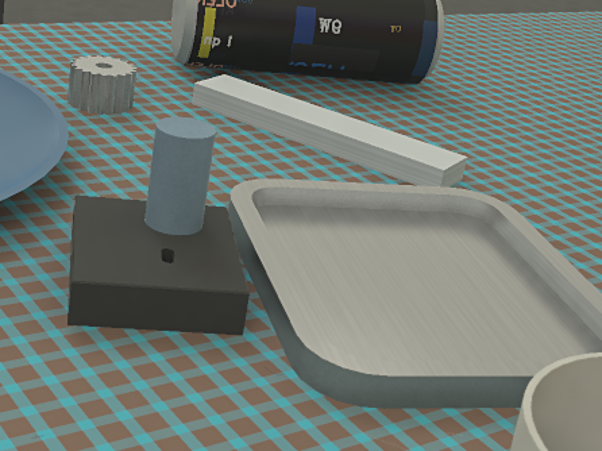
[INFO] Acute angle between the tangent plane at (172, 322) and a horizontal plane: 90°
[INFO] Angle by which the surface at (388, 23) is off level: 67°
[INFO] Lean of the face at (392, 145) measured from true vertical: 88°
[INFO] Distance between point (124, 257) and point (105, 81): 6 in
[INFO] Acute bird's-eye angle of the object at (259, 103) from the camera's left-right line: 32°
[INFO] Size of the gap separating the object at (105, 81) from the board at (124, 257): 5 in
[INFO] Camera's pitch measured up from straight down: 66°
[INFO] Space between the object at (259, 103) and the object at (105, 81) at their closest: 1 in
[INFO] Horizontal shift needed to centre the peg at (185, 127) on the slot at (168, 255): 1 in
